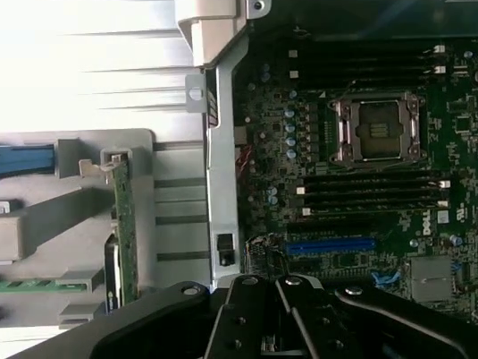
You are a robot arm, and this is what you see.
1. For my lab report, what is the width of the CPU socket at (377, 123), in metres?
0.084 m
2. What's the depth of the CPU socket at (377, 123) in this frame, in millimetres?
360 mm from the camera.
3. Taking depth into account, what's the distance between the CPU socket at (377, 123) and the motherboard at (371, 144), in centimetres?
Best guess: 2.2 cm.
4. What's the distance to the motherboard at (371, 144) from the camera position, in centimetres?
36.0 cm, roughly.
